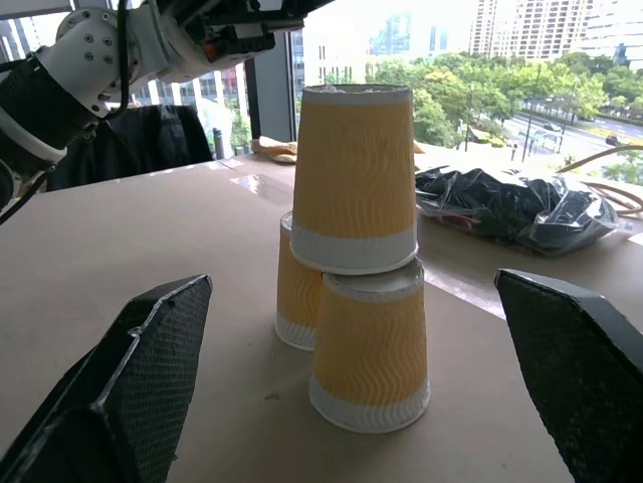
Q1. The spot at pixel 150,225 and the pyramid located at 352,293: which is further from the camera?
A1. The spot at pixel 150,225

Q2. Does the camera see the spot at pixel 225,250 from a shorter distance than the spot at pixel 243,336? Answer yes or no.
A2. No

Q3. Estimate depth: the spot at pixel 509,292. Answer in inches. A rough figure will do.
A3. Roughly 4 inches

